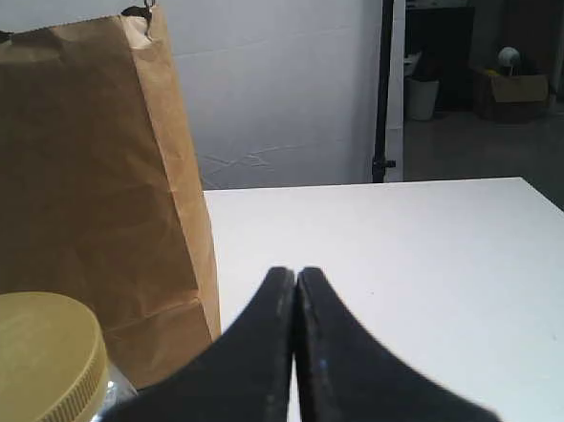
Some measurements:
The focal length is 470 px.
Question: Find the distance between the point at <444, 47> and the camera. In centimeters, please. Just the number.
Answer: 351.4

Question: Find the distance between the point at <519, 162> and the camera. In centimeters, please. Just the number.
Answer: 270.8

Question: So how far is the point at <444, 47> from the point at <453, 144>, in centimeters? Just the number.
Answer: 95.5

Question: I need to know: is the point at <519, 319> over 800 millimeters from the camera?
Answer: no

